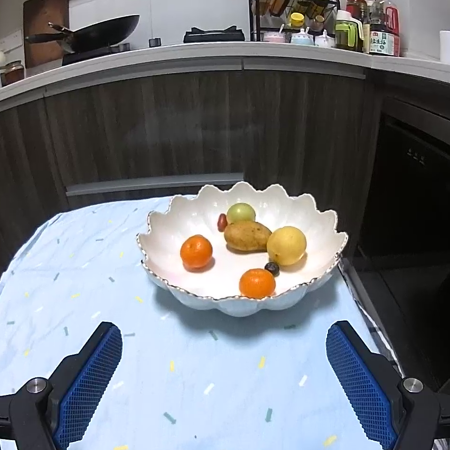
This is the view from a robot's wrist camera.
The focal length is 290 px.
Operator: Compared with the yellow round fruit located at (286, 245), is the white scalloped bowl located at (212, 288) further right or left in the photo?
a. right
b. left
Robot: b. left
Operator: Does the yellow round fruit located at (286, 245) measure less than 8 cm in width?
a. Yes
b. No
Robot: a. Yes
